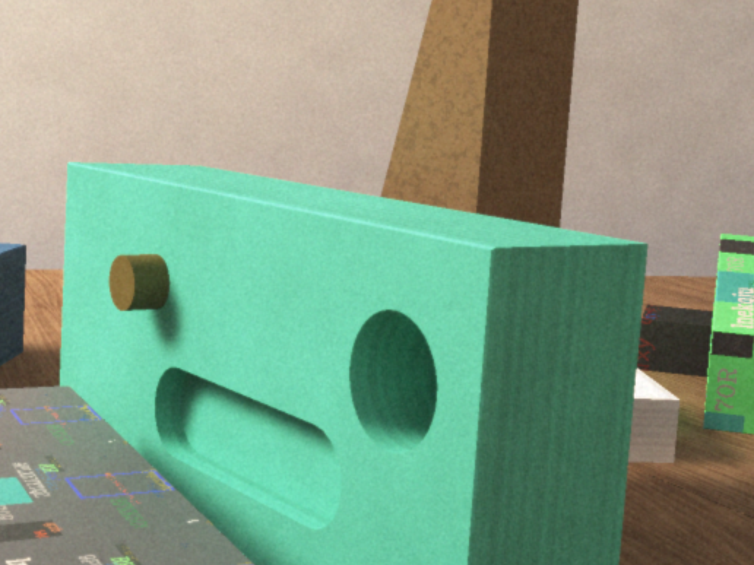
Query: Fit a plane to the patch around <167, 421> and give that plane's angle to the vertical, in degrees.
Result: 25 deg
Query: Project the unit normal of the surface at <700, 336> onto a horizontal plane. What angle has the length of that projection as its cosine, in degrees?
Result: 0 deg
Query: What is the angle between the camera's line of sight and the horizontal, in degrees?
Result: 8 deg
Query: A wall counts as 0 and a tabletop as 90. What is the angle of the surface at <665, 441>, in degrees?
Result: 0 deg
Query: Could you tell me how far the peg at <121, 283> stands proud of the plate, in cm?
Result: 0.9 cm
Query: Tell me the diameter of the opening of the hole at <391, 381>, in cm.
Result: 2.7 cm
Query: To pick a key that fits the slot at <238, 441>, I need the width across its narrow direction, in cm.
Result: 2.2 cm
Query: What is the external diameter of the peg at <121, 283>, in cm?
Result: 1.3 cm
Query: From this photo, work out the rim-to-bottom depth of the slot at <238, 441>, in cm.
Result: 0.7 cm
